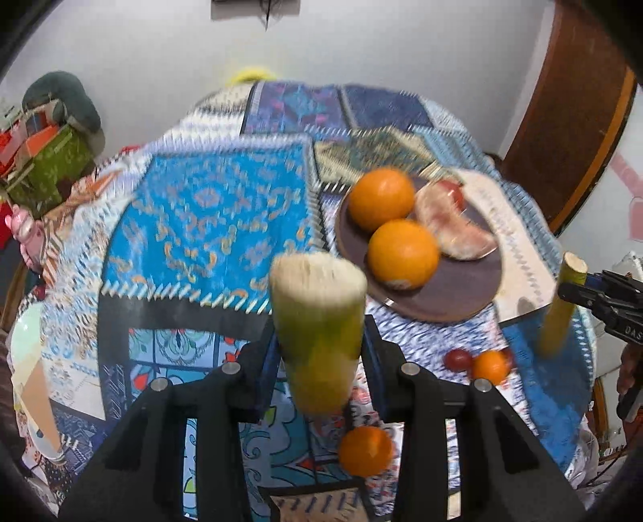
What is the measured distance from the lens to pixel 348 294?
8.1 centimetres

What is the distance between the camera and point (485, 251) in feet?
0.730

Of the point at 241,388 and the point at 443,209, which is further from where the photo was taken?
the point at 443,209

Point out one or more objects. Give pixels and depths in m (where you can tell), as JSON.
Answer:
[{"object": "patchwork tablecloth", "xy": [209, 224], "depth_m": 0.225}, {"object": "plate", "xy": [449, 296], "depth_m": 0.211}, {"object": "wooden door", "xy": [571, 120]}]

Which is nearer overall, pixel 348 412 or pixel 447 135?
pixel 348 412

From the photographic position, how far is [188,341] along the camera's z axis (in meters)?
0.155

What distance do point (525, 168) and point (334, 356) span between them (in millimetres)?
2260

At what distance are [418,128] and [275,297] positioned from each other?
520 millimetres

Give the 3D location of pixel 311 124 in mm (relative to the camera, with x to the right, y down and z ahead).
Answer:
(-20, -250, 411)

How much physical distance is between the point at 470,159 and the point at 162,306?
57.6 cm

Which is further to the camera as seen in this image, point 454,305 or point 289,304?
point 454,305

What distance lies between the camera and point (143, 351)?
15.8cm

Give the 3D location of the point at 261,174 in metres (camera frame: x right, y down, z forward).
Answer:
(-0.080, -0.111, 0.305)

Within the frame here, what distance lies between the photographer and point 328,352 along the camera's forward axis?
0.288 feet

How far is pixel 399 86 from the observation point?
113.3cm

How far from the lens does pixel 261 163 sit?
1.052 feet

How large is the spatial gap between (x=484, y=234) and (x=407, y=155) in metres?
0.228

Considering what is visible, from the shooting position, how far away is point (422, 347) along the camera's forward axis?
0.181 m
